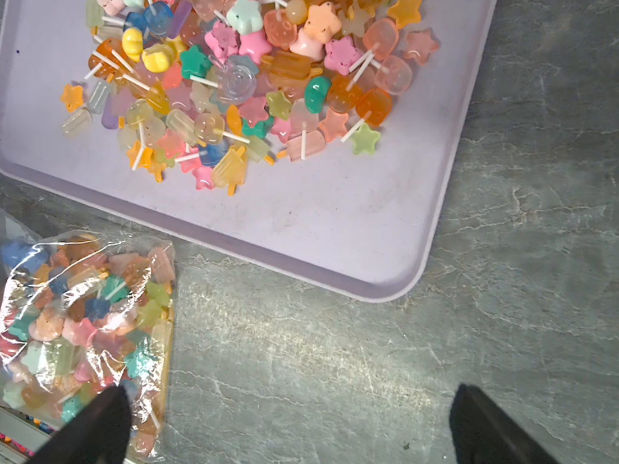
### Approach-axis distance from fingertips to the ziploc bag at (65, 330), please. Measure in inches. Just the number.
6.9

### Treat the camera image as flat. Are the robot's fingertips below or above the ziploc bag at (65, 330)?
below

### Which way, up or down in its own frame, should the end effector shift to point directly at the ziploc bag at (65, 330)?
down

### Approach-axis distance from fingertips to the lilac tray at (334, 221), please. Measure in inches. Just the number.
6.7

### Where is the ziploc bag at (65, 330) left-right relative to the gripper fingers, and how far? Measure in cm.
18.9 left

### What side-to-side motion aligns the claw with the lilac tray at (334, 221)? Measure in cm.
3.3 right

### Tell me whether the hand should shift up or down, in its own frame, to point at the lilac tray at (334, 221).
down

